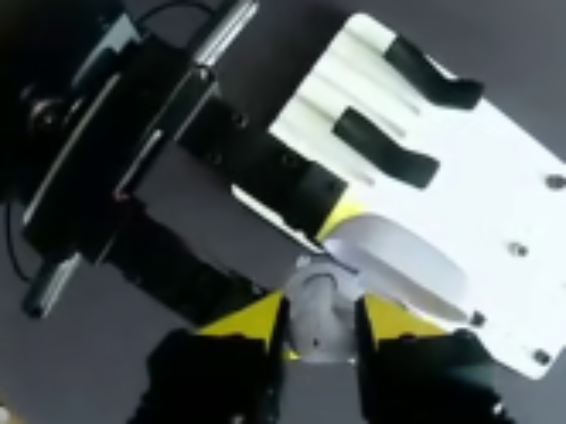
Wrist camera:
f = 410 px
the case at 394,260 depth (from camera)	10.0 cm
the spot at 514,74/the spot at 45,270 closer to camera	the spot at 45,270
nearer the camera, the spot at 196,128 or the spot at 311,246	the spot at 196,128
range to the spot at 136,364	29.1 cm
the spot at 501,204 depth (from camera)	26.7 cm
